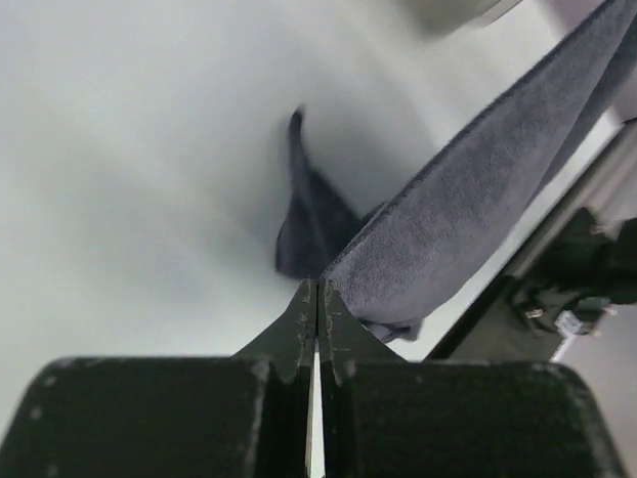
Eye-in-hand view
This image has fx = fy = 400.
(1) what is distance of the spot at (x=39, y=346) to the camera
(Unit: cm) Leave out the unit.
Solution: 32.4
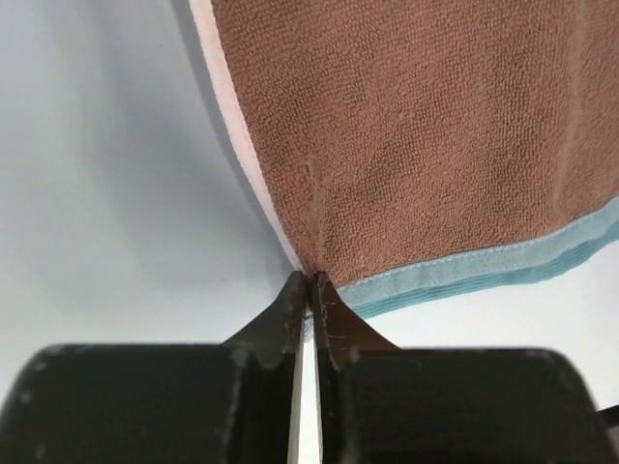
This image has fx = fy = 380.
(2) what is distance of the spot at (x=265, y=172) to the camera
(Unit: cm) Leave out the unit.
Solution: 12.1
